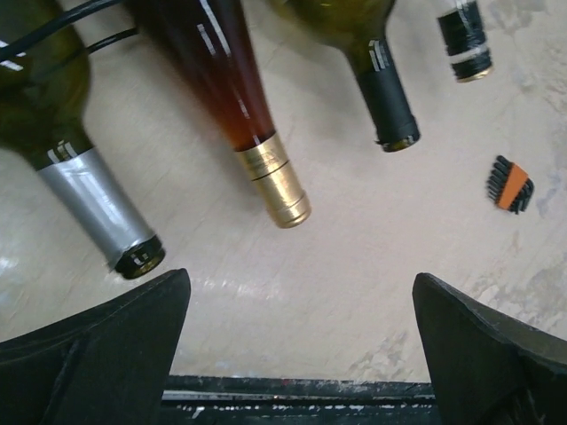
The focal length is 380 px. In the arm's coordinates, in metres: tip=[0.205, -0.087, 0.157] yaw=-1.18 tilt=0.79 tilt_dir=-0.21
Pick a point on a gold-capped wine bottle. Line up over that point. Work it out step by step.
Gold-capped wine bottle: at (196, 28)
Where the gripper would land: (205, 209)
Error right in the picture ≈ -0.015 m
Error up in the picture ≈ 0.106 m
Picture right, in the arm's axes = (cos(yaw), sin(yaw)) = (cos(-1.18), sin(-1.18)) = (0.381, -0.925)
Picture up, in the arm's axes = (-sin(yaw), cos(yaw)) = (0.925, 0.381)
Move = error right × picture right + error up × picture up = -0.015 × (0.381, -0.925) + 0.106 × (0.925, 0.381) = (0.092, 0.054) m
Target = tip + move = (0.205, -0.087) + (0.092, 0.054) = (0.297, -0.033) m
Length of the move = √(0.092² + 0.054²) = 0.107 m
Already lined up (within 0.02 m)? 0.107 ≥ 0.02, so no
